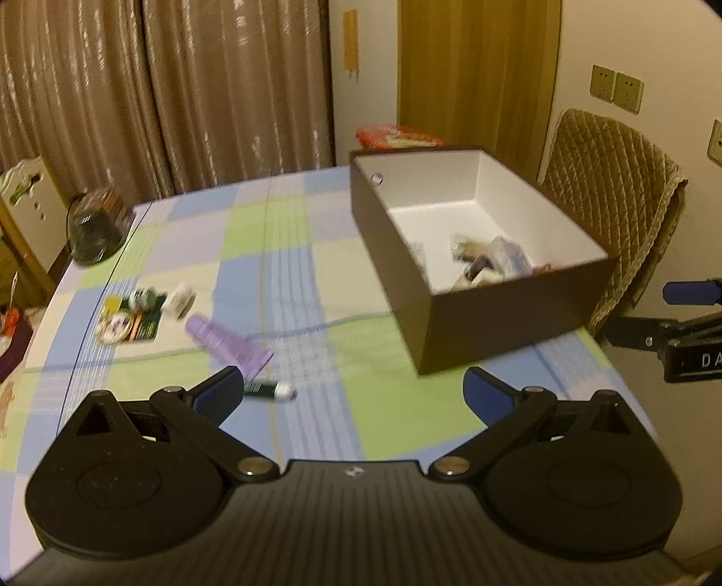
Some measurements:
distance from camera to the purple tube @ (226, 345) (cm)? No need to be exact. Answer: approximately 34 centimeters
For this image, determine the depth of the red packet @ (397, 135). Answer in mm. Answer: approximately 618 millimeters
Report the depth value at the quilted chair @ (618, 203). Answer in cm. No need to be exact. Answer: approximately 58 centimeters
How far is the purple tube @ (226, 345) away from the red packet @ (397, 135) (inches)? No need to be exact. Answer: approximately 20 inches
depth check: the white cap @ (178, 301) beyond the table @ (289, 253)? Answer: no
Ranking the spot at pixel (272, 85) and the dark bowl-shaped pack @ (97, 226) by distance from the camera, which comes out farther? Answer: the spot at pixel (272, 85)
